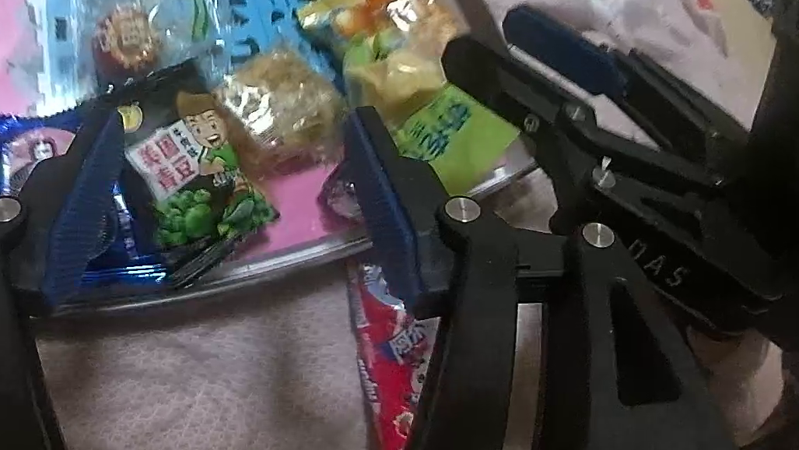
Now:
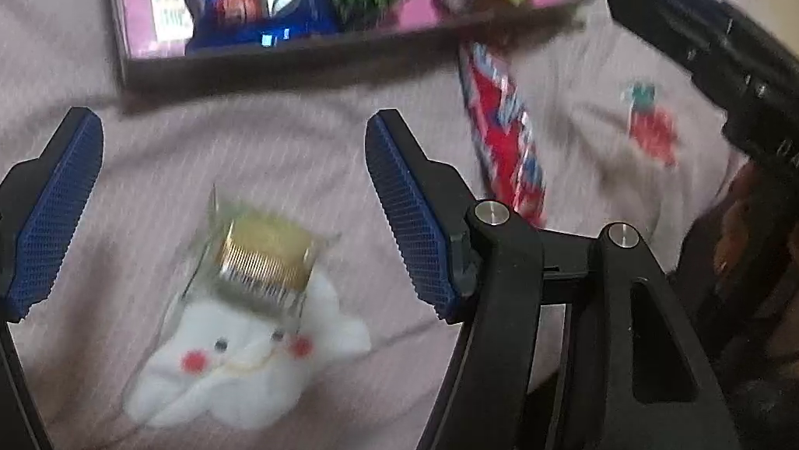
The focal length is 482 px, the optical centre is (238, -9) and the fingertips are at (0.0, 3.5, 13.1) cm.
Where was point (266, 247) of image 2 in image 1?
out of view
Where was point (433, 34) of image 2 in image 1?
[302, 270]
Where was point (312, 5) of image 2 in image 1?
[130, 246]
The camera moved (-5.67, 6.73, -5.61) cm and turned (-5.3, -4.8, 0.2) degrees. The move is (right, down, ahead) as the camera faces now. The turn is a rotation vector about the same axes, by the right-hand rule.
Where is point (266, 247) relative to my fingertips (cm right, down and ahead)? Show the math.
Match in image 1: out of view, so can't triangulate
Depth by eye ≈ 15.8 cm
Right of the camera ≈ 1.0 cm
Down from the camera ≈ 9.3 cm
Offset = (right, down, depth) - fingertips = (1.0, 9.3, 15.8) - (0.0, 3.5, 13.1) = (1.0, 5.8, 2.7) cm
Between the fingers? no
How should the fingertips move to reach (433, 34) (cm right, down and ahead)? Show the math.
Match in image 1: (302, 270)
Lens distortion: too large to triangulate
Depth by eye ≈ 21.8 cm
Right of the camera ≈ 9.4 cm
Down from the camera ≈ 2.1 cm
Offset = (right, down, depth) - fingertips = (9.4, 2.1, 21.8) - (0.0, 3.5, 13.1) = (9.4, -1.4, 8.7) cm
Between the fingers? no
